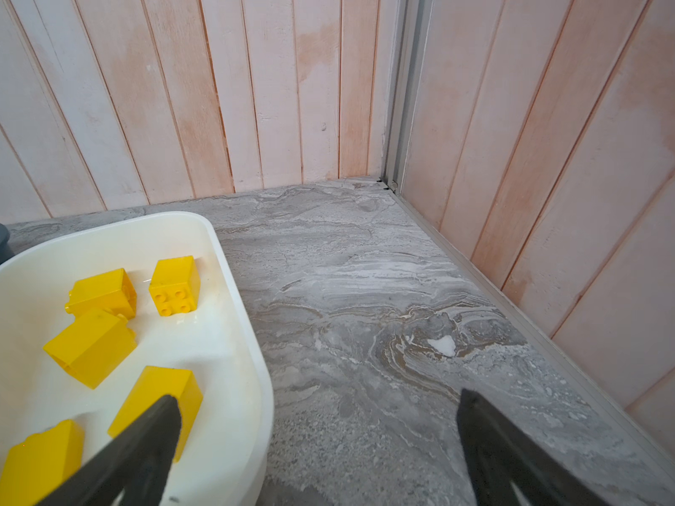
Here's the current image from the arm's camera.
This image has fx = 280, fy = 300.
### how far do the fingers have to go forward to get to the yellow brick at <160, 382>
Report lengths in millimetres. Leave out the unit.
61

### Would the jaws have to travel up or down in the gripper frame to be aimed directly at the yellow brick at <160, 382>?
down

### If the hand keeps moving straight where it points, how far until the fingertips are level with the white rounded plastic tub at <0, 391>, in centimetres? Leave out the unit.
6.6

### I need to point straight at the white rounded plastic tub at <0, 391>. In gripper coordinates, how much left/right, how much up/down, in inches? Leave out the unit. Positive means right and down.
[-8.0, 2.9]

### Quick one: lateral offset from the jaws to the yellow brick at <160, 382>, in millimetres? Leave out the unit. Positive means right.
-93

